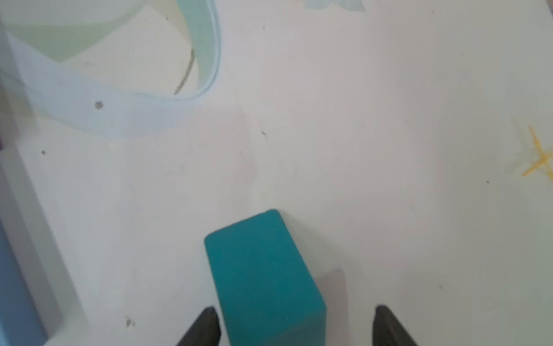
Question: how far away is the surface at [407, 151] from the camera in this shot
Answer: 0.137 meters

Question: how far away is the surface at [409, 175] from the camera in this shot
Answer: 0.136 meters

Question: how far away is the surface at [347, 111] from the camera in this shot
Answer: 0.132 meters

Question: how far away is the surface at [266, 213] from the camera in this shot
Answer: 0.114 meters

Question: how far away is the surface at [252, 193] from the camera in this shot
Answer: 0.121 meters

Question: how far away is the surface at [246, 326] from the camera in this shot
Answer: 0.088 meters

